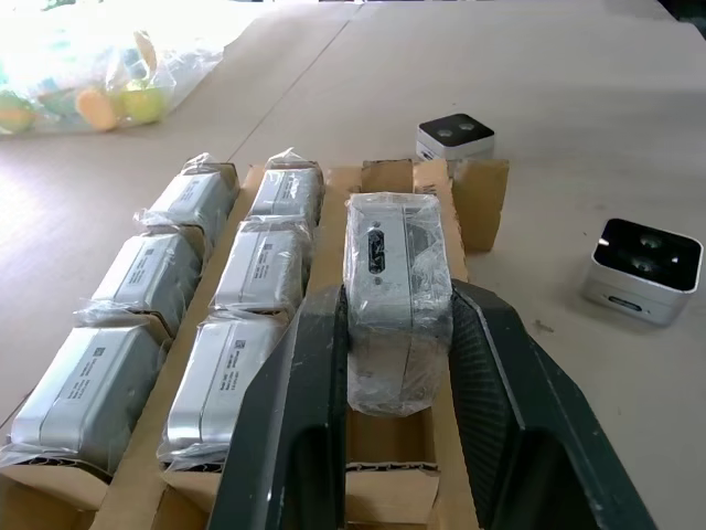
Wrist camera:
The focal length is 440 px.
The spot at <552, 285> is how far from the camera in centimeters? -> 20.6
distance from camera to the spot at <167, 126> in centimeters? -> 37.5
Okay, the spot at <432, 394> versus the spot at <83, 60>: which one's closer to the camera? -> spot at <432, 394>
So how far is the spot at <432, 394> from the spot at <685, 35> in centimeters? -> 53.6
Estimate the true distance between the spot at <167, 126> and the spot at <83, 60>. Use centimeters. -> 8.0
